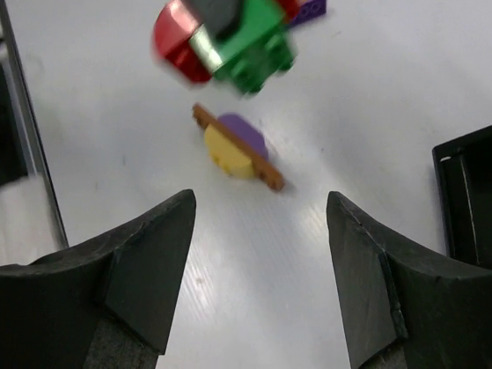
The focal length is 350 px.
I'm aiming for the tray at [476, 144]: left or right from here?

right

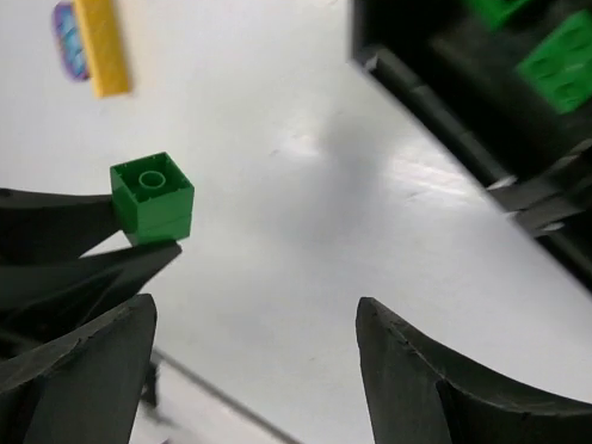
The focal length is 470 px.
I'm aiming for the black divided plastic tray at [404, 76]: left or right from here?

right

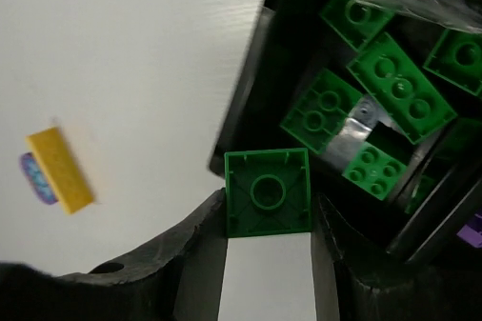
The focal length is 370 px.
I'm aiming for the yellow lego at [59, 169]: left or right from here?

left

